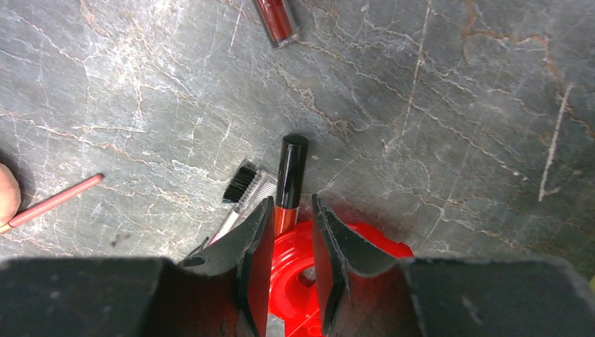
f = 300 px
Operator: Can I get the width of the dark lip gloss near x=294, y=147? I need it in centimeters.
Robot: about 1.2 cm
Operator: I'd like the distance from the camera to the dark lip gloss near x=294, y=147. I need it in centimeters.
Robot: about 15.0 cm
